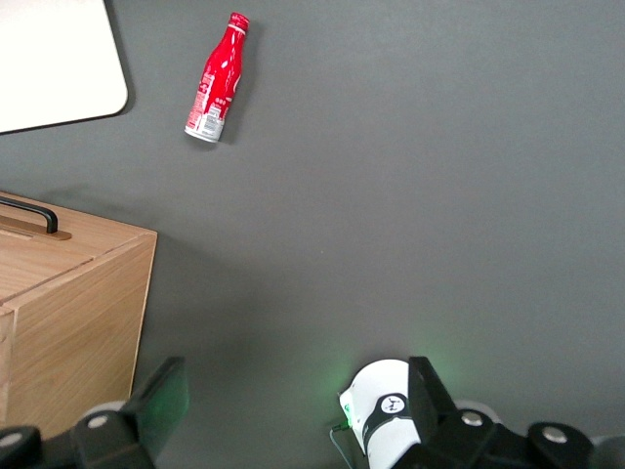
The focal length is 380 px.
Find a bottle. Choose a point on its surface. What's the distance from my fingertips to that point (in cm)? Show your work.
Where the fingertips would meet: pixel (293, 364), depth ≈ 15.5 cm
Bottle: pixel (222, 68), depth ≈ 54.7 cm
Forward = object depth − fingertip depth = 54.7 − 15.5 = 39.2 cm
Right of the fingertips ≈ -12.9 cm
Down from the fingertips ≈ -29.6 cm
Total distance = √(forward² + right² + down²) = √(39.2² + (-12.9)² + (-29.6)²) = 50.8 cm
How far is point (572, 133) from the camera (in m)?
0.614
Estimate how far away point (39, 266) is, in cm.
41.4
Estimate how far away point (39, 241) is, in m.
0.476
